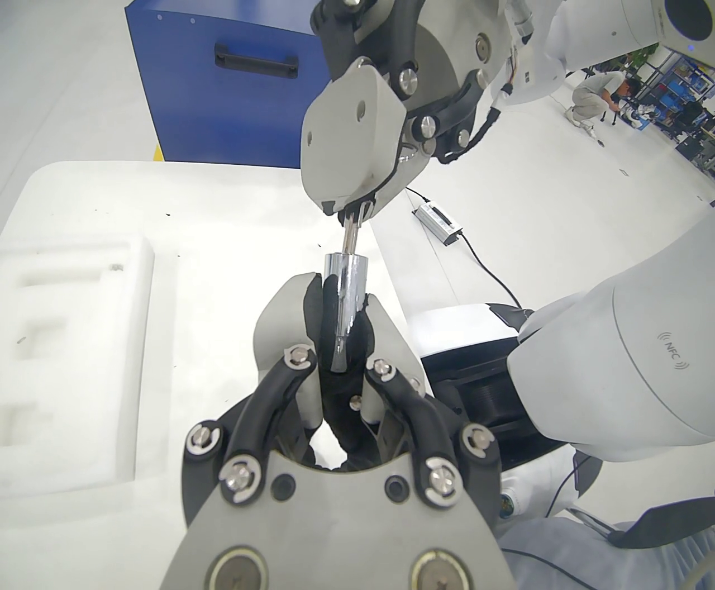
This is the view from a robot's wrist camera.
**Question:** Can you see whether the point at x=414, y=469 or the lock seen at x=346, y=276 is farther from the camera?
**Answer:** lock seen at x=346, y=276

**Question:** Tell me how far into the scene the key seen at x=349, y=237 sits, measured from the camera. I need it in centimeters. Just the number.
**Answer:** 12.3

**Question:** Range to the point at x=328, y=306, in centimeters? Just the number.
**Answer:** 11.4

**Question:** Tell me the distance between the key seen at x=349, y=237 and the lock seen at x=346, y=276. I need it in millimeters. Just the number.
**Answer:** 21

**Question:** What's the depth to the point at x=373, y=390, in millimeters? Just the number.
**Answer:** 84

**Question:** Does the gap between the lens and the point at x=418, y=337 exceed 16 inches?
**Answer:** yes

